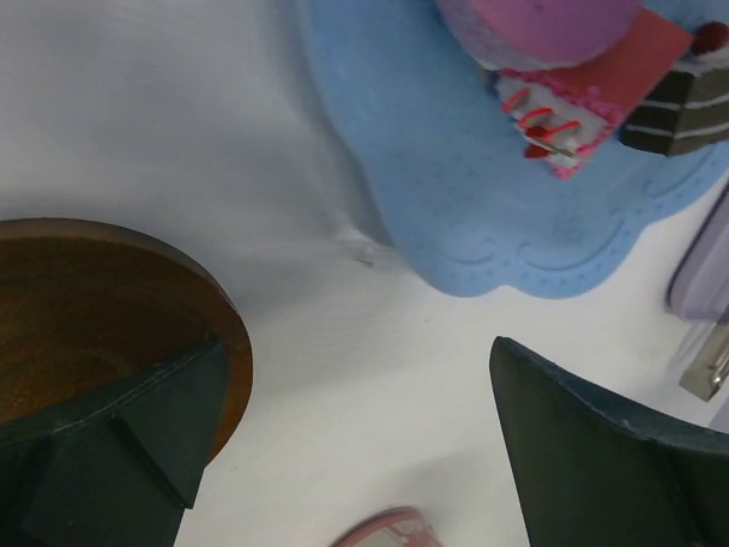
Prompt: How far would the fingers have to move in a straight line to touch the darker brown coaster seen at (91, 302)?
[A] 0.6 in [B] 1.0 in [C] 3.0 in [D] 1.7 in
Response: [C] 3.0 in

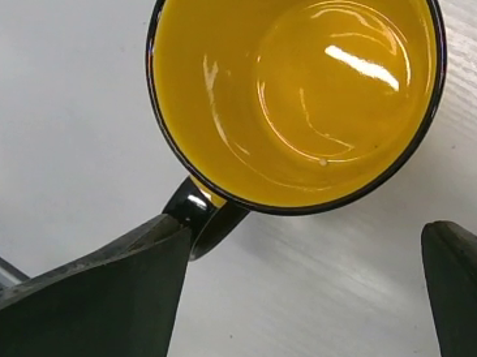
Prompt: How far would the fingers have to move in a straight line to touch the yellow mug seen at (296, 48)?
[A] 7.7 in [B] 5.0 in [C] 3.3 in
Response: [C] 3.3 in

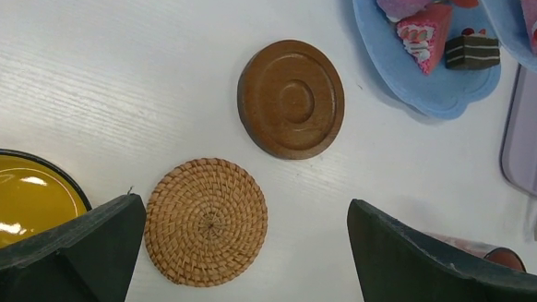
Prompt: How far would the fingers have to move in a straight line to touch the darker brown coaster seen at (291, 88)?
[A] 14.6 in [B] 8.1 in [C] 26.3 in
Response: [B] 8.1 in

